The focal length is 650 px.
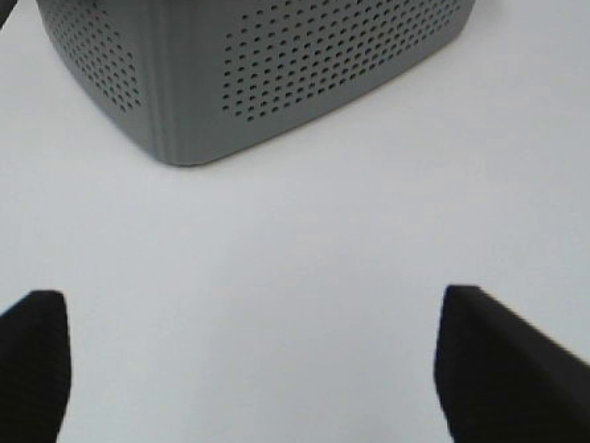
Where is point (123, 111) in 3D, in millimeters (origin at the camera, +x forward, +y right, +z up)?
(456, -123, 78)

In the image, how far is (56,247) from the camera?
16.67 inches

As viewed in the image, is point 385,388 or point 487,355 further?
point 385,388

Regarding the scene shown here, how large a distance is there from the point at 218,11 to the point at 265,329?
19.1 cm

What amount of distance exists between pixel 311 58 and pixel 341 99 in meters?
0.07

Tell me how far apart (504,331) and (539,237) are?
38.7 cm

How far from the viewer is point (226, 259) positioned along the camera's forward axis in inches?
16.93

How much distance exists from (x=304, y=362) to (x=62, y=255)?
170mm

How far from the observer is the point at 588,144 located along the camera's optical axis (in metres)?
0.53

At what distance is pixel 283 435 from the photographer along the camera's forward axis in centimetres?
36.6

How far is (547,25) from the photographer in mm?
620

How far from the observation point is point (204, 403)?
37.2 cm

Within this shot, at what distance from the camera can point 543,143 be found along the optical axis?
20.56 inches

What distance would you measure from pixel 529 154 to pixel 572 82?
0.11 meters

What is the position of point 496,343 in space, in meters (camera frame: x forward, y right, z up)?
(0.101, 0.029, -0.018)

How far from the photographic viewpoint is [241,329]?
1.315 ft

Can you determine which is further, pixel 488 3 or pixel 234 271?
pixel 488 3

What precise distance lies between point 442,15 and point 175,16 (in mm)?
263

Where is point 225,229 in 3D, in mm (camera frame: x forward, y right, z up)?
(444, -47, -5)

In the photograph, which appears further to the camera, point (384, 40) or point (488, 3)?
point (488, 3)

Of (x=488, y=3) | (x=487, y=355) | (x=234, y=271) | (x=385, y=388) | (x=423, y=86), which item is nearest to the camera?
(x=487, y=355)

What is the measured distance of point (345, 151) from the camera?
0.50 metres

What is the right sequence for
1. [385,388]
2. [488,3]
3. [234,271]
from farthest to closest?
[488,3] → [234,271] → [385,388]
